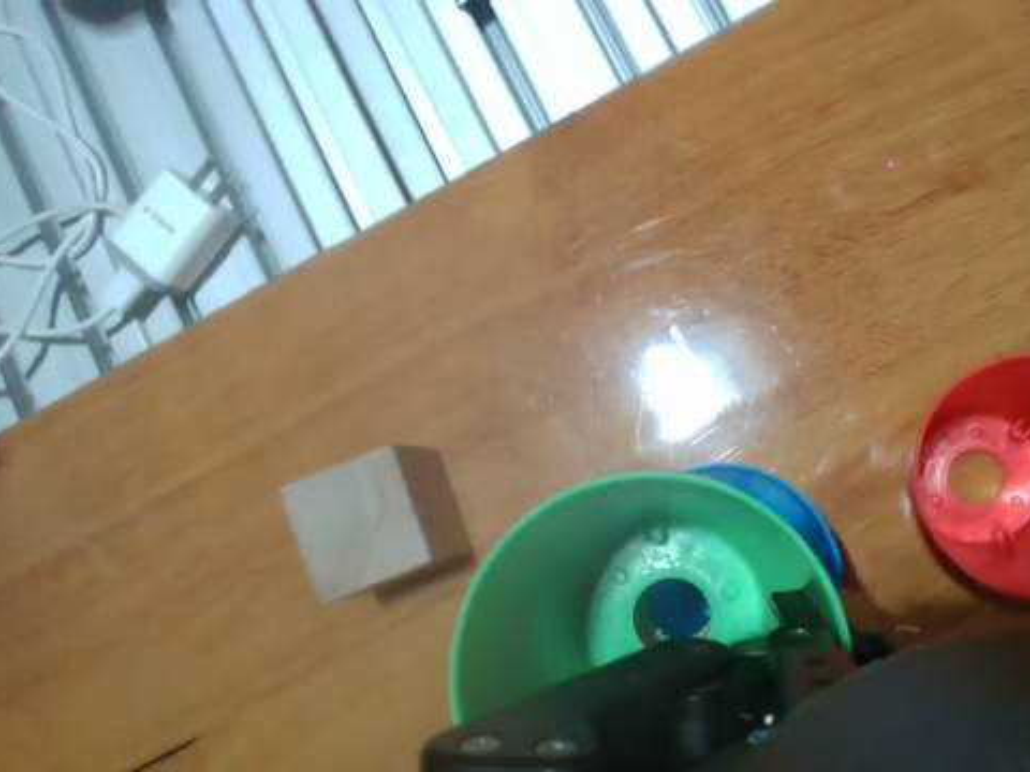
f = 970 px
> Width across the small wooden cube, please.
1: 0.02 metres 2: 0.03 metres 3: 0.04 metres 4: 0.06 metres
4
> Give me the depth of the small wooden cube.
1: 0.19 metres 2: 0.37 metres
2
